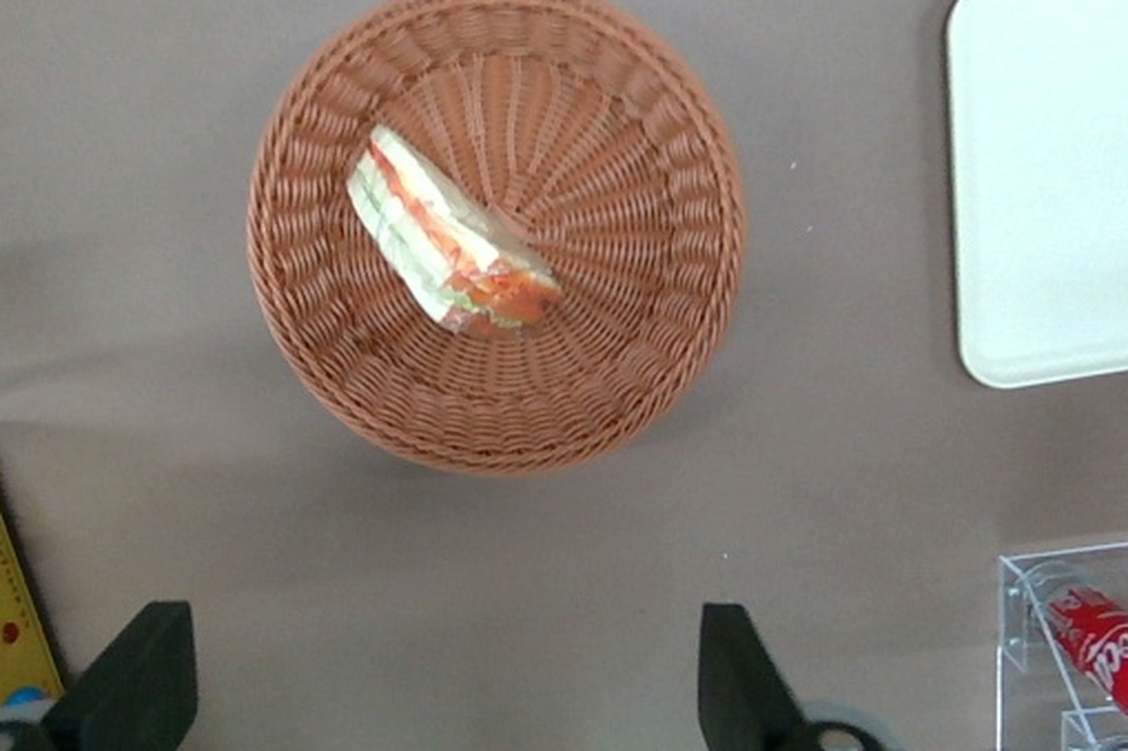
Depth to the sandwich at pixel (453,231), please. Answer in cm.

About 44.8 centimetres.

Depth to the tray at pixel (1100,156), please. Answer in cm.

About 54.1 centimetres.

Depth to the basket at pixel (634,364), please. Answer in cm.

About 54.9 centimetres.

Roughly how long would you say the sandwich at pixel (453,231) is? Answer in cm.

Looks like 14.5 centimetres.

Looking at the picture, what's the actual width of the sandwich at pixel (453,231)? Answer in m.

0.061 metres or so.

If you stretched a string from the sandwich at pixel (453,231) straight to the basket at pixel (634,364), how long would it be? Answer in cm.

The distance is about 16.4 centimetres.

